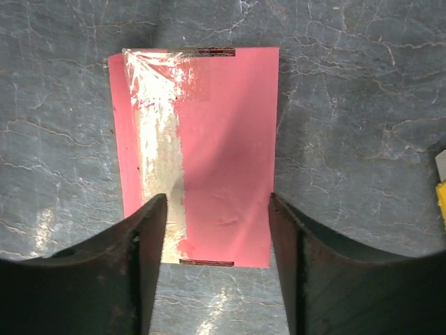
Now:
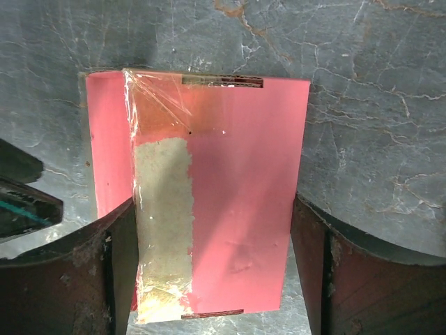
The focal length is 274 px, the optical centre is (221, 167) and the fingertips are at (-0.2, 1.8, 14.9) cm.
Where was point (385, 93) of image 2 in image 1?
[372, 43]
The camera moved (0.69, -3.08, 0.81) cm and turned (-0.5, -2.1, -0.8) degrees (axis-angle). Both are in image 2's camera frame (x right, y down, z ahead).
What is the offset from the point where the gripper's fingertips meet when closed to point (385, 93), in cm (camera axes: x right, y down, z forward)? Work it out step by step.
Same point in image 1: (372, 43)
Lens distortion: small
With the camera's turn undone = (372, 43) rotated by (0.5, 2.1, 0.8) degrees = (388, 40)
Disparity in y = 40 - 93 = -53 px
Pixels from centre = 40 - 167 = -127 px
Depth = (focal length * move down - pixels from centre * move ahead) / disparity = (274 * (-3.08) - (-127) * 0.81) / (-53) = (-843.92 - (-102.87)) / (-53) = -741.05 / (-53) = 14.0 cm
Right of the camera ≈ 8.5 cm
Down from the camera ≈ -3.9 cm
Offset = (right, down, depth) - fingertips = (8.5, -3.9, 14.0) - (-0.2, 1.8, 14.9) = (8.7, -5.7, -0.9) cm
Between the fingers? no
